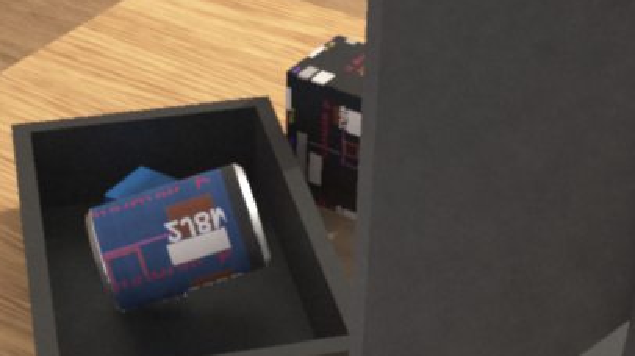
What's the additional depth of point (188, 135) compared with the can near (177, 238)? I need it in inches. Return JSON. Answer: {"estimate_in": 6.3}
Measure how far the can near (177, 238) and the monitor near (615, 153) are from each other. I need it in inches. Return JSON. Answer: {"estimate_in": 12.2}
Looking at this photo, what's the depth of the monitor near (615, 153)? I need it in inches. Return JSON. Answer: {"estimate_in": 24.8}
Which is closest to the camera between point (329, 192) and point (146, 227)? Return JSON. Answer: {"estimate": "point (146, 227)"}
